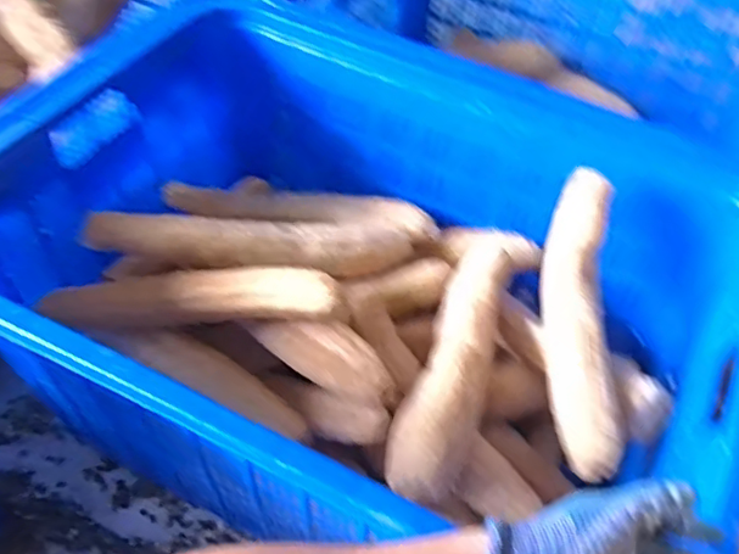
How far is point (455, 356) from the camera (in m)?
0.798
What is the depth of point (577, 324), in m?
0.761
